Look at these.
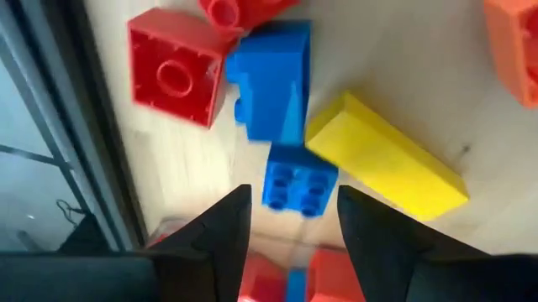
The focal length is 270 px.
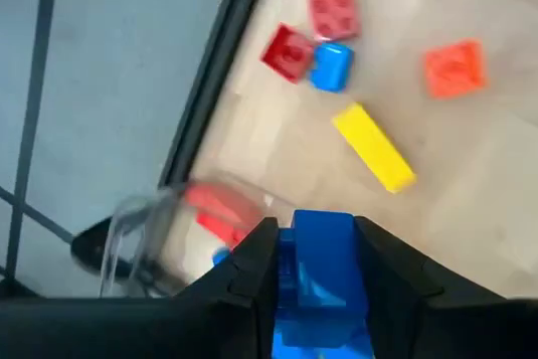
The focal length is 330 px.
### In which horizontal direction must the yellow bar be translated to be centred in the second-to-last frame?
left

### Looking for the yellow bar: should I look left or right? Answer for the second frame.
right

